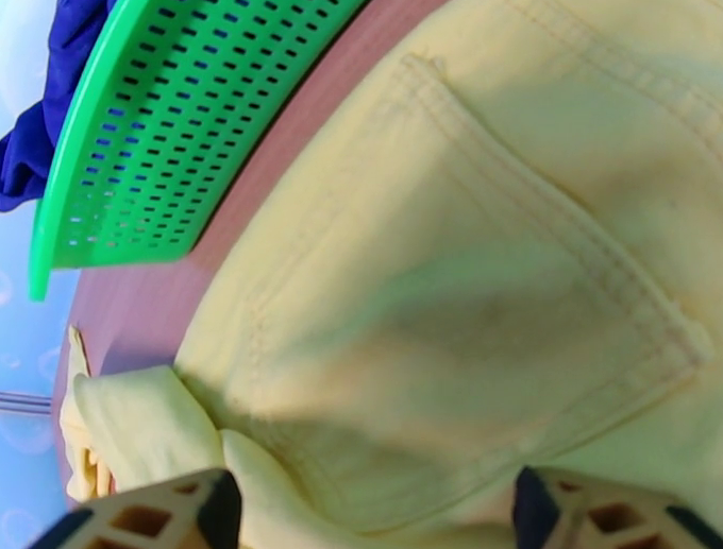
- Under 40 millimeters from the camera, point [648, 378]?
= No.
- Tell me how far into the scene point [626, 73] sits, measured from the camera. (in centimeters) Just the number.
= 9.3
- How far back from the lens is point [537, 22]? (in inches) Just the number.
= 4.4
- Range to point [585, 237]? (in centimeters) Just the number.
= 9.6
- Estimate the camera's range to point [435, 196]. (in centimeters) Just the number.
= 13.1
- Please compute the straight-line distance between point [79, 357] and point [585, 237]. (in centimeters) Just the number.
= 57.6
